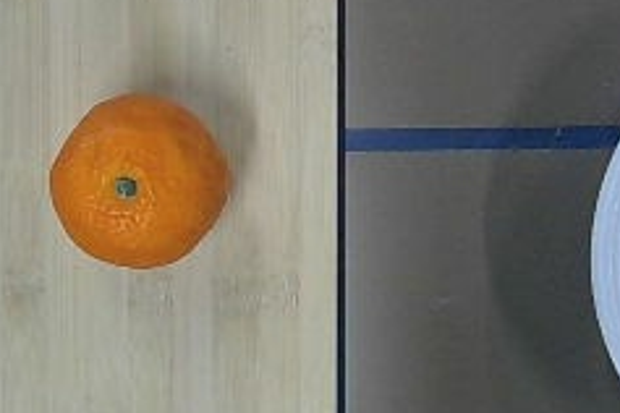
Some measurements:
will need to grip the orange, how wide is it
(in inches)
roughly 2.7 in
